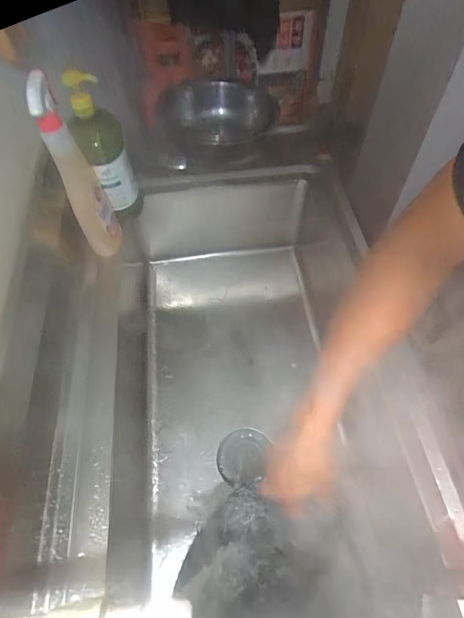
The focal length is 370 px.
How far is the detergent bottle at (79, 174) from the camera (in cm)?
59.8
